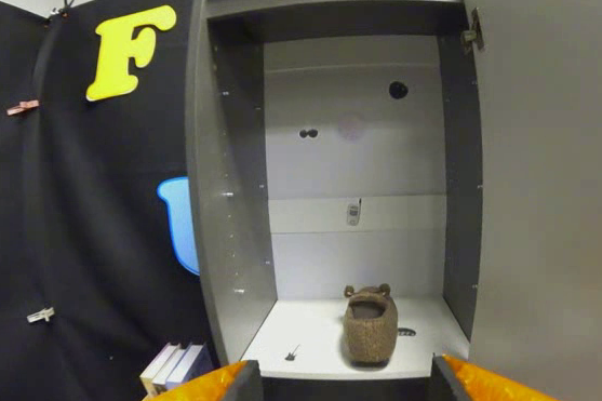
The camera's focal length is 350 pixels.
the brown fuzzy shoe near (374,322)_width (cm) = 7
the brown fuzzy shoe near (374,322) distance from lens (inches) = 18
